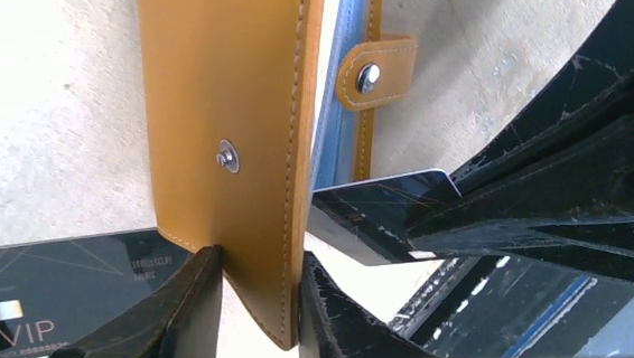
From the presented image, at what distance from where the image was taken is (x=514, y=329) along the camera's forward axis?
11.09 inches

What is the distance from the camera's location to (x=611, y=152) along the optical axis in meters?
0.094

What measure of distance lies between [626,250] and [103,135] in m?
0.153

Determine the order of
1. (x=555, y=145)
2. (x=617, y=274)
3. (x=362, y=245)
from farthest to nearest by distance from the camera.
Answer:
(x=362, y=245), (x=617, y=274), (x=555, y=145)

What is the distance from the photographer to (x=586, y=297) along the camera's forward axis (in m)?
0.286

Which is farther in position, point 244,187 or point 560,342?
point 560,342

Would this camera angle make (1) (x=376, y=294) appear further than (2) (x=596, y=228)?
Yes

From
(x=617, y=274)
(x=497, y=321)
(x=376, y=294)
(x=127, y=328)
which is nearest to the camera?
(x=127, y=328)

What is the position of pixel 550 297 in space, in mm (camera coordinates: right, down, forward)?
(130, 66, 279)

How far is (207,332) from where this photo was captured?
0.363ft

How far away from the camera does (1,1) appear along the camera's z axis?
0.422ft

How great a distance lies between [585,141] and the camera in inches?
3.98

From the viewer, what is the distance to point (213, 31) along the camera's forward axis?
0.373ft

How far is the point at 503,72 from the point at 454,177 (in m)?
0.088

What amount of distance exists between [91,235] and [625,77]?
16.5cm

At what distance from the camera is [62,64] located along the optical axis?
14.2 cm

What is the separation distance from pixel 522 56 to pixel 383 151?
0.228 ft

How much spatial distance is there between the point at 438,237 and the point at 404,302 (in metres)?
0.112

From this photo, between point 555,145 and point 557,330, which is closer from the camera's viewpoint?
point 555,145

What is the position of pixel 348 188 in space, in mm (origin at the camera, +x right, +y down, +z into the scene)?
(9, 3, 150)

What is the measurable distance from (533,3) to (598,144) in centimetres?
11.8

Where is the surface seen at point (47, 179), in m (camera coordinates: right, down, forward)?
(-0.091, 0.000, 0.155)

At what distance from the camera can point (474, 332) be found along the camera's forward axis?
10.73 inches
